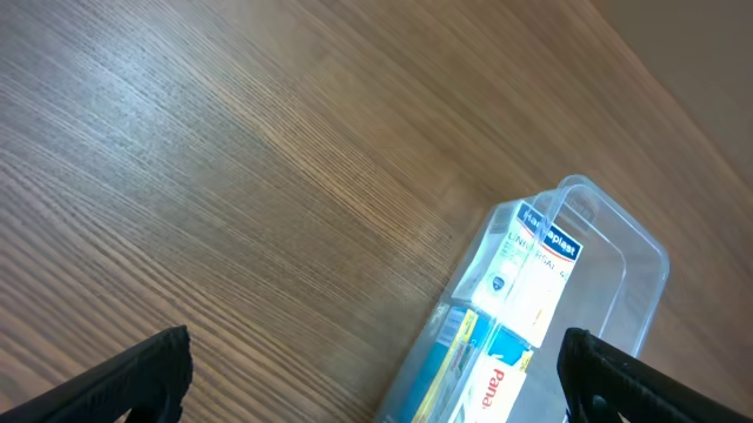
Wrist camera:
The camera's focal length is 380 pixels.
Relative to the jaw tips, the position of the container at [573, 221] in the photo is higher.
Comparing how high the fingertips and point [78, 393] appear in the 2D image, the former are higher.
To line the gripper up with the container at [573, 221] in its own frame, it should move 0.177m right and 0.086m down.
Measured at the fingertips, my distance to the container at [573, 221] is 0.306m.
